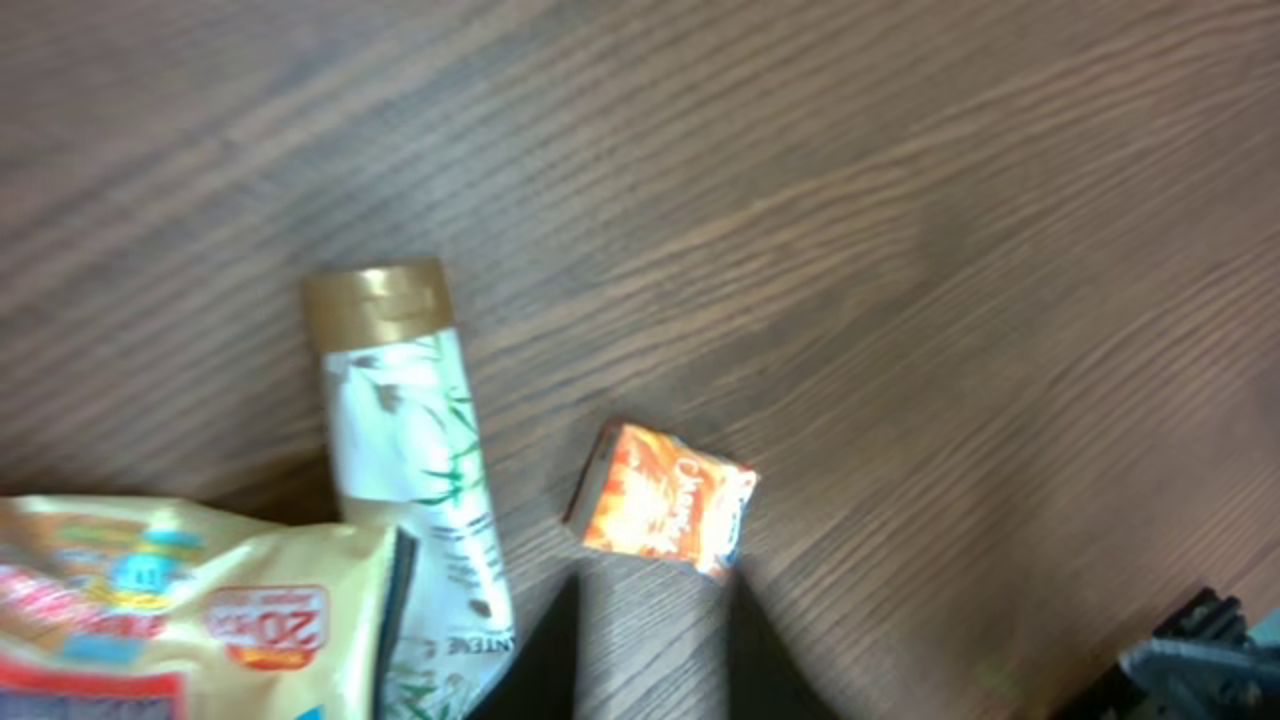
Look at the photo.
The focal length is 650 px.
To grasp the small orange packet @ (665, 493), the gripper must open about 5 centimetres.
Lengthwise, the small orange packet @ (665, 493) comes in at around 7 centimetres.
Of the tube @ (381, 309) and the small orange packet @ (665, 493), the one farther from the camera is the small orange packet.
